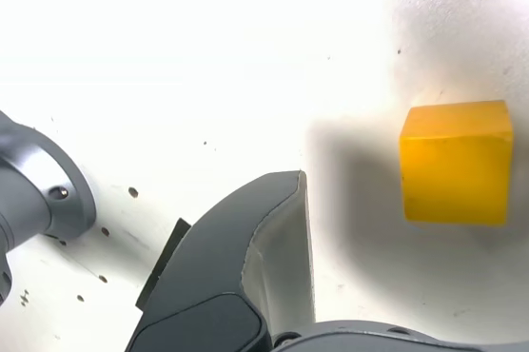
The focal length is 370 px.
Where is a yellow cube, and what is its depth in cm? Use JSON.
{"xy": [455, 160], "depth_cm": 14.3}
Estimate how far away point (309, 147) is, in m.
0.21
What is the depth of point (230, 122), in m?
0.22
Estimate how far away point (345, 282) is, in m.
0.25
